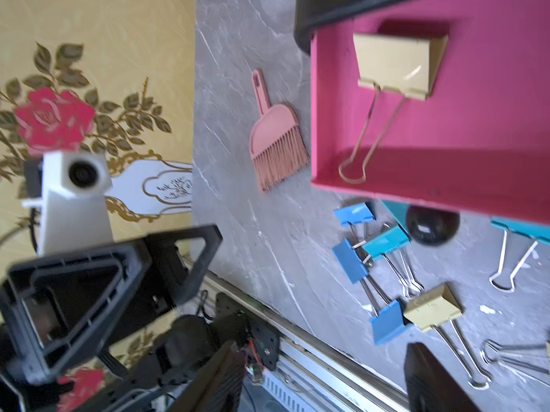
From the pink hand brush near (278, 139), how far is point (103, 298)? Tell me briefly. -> Roughly 324 mm in a straight line.
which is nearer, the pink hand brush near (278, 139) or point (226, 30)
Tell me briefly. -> The pink hand brush near (278, 139), it seems.
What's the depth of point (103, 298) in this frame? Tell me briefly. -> 174 mm.
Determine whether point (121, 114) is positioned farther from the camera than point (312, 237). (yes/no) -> Yes
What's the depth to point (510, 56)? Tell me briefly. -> 120 mm, roughly.
